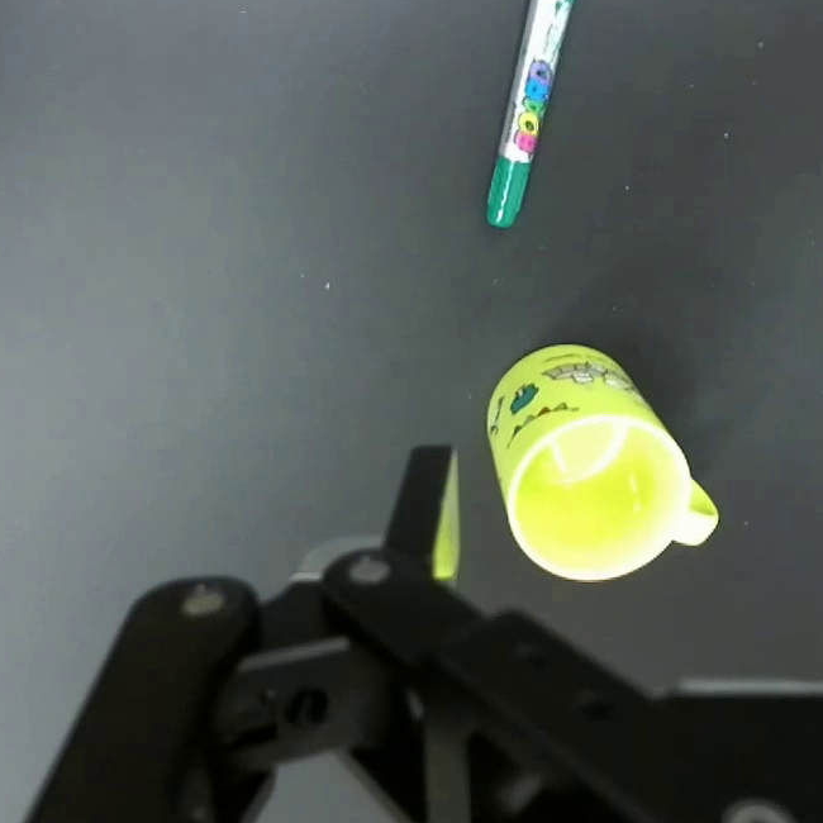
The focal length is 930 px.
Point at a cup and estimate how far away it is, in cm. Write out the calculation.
Pixel: (595, 484)
Edges: (520, 359), (640, 568)
Span in the image = sqrt((640 - 520)^2 + (568 - 359)^2) = 241 px
True span: about 12.2 cm
Distance = focal length * true span / span in the image = 930 * 12.2 / 241 = 47.1 cm
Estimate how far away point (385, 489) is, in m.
0.515
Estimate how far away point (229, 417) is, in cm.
48.4
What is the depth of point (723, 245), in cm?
49.6
